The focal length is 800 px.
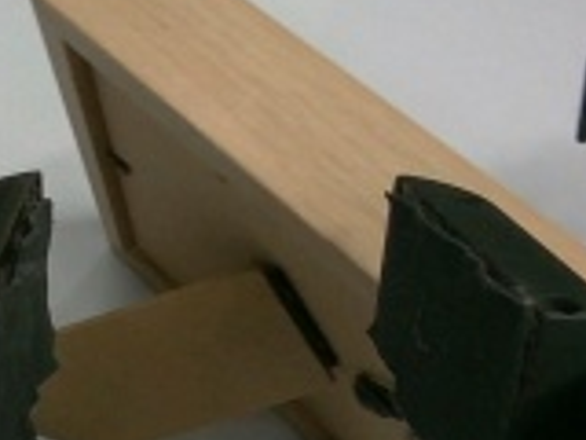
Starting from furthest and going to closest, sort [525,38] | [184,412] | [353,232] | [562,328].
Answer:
1. [525,38]
2. [184,412]
3. [353,232]
4. [562,328]

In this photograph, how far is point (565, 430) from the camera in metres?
0.082

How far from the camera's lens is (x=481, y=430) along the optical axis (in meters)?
0.085

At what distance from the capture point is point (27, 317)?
85mm

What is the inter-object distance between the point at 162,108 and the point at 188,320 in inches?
2.11

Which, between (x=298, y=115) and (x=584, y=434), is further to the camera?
(x=298, y=115)

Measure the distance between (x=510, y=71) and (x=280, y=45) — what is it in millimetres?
291

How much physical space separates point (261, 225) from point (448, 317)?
7.1 cm

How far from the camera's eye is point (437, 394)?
0.307 ft

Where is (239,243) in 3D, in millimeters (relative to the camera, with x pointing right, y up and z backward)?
(-12, -5, -175)

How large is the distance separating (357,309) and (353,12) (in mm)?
284

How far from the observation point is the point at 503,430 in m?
0.082

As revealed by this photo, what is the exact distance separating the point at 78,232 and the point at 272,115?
13.6 centimetres

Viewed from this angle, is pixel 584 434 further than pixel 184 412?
No

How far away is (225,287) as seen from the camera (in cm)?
16.6

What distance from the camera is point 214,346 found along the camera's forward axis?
176 millimetres

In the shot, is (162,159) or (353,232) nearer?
(353,232)

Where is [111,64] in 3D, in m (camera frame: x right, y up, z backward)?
(-0.034, 0.029, -0.143)

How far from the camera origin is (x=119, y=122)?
18.1 cm

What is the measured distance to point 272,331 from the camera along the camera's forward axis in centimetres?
17.2

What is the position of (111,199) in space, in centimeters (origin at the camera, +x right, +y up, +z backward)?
(-5.1, 0.6, -21.8)

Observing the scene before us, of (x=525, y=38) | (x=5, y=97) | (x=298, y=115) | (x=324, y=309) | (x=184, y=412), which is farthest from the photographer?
(x=525, y=38)

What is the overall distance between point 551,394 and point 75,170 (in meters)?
0.219
